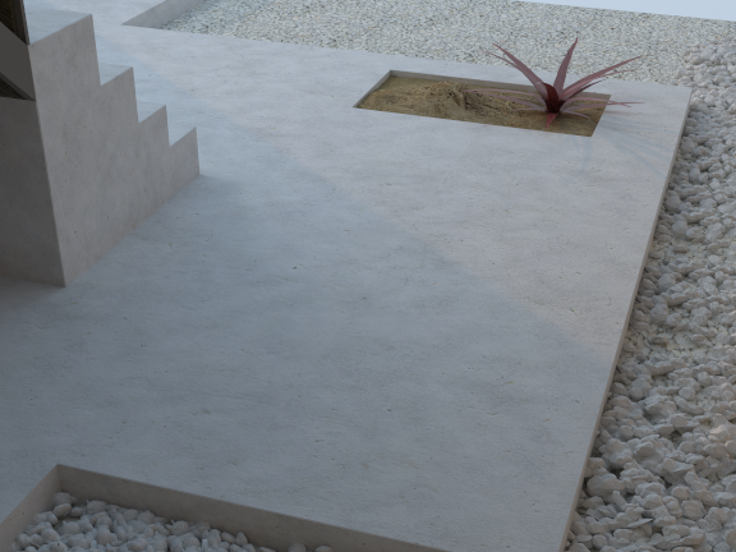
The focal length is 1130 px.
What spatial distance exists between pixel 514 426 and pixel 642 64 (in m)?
3.49

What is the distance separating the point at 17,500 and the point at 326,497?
0.70 meters

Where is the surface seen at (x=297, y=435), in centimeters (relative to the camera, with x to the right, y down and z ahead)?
(-18, 39, 277)

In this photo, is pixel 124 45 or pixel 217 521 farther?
pixel 124 45

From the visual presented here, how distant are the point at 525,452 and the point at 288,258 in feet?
3.99

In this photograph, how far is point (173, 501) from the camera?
260 centimetres

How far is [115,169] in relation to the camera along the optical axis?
3640 millimetres

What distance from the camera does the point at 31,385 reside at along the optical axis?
2964 mm

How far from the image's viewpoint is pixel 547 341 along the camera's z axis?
3183 millimetres

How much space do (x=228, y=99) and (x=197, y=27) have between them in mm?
1532

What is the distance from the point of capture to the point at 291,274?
11.6 feet

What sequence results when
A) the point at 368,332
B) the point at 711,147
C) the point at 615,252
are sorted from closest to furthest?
the point at 368,332 → the point at 615,252 → the point at 711,147

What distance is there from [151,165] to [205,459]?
57.9 inches

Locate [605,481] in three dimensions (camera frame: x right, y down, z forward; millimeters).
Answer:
(573, 495, 2688)

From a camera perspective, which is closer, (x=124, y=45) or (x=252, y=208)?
(x=252, y=208)

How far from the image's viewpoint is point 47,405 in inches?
113

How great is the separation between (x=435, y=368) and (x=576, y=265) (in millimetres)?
787

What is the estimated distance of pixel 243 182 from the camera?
4173 mm

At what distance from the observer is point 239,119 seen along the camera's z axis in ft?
15.6

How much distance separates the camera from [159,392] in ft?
9.63

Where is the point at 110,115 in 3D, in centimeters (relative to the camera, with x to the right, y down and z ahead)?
(-80, -49, 357)

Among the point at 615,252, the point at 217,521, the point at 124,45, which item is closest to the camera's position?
the point at 217,521

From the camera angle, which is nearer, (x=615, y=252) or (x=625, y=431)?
(x=625, y=431)
